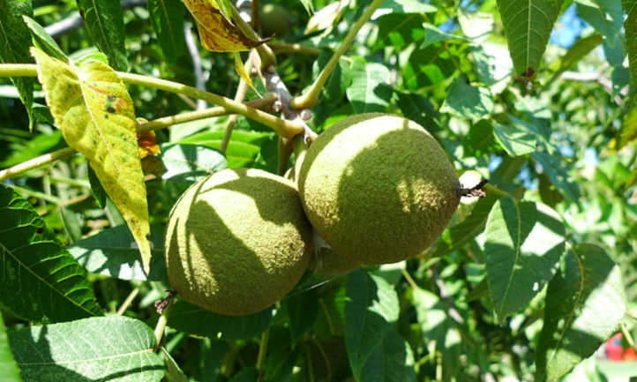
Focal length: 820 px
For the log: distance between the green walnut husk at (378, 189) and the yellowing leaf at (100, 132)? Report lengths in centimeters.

Roughly 9.1 centimetres

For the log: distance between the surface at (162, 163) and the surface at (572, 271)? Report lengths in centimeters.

Roughly 17.9 centimetres

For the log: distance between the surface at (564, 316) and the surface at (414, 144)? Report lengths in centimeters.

Roughly 11.3 centimetres

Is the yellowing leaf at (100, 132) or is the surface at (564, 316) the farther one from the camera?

The surface at (564, 316)

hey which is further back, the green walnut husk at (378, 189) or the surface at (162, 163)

The surface at (162, 163)

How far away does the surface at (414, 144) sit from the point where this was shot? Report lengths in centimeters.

Roughly 27.9 centimetres

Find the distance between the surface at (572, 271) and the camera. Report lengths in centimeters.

Roughly 34.7 centimetres

